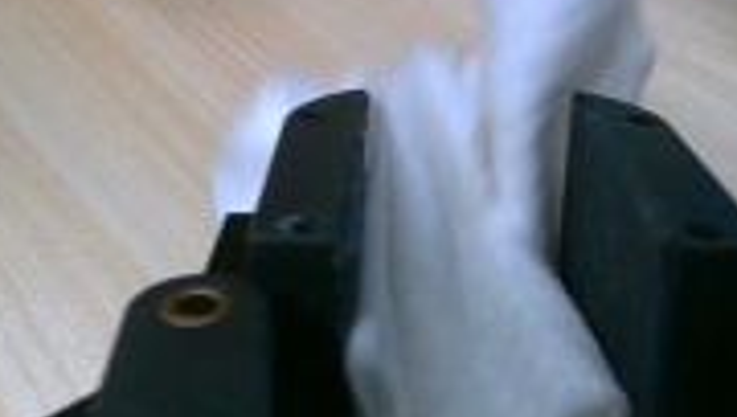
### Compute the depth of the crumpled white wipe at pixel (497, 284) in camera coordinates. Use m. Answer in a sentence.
The camera is separated from the crumpled white wipe at pixel (497, 284) by 0.087 meters.

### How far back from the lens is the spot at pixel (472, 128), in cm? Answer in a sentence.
In camera coordinates, the spot at pixel (472, 128) has a depth of 9.7 centimeters.

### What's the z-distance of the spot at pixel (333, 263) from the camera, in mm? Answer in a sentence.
From the lens, the spot at pixel (333, 263) is about 72 millimeters away.

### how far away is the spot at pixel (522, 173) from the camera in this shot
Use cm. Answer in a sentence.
The spot at pixel (522, 173) is at a depth of 9.4 centimeters.

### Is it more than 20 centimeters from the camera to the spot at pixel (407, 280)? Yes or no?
No.

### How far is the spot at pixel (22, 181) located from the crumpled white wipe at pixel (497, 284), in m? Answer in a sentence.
The spot at pixel (22, 181) and the crumpled white wipe at pixel (497, 284) sit about 0.133 meters from each other.

